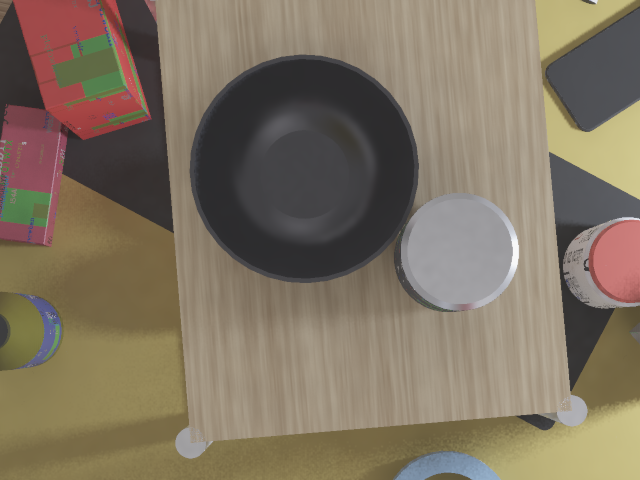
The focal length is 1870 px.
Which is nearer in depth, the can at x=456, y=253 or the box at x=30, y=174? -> can
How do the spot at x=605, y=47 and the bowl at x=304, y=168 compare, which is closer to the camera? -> bowl at x=304, y=168
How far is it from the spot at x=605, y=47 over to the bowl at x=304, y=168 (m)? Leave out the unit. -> 0.44
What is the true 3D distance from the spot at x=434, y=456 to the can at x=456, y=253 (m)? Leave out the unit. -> 0.45
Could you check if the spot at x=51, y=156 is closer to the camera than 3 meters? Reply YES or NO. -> YES.
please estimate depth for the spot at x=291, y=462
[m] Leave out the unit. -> 1.60
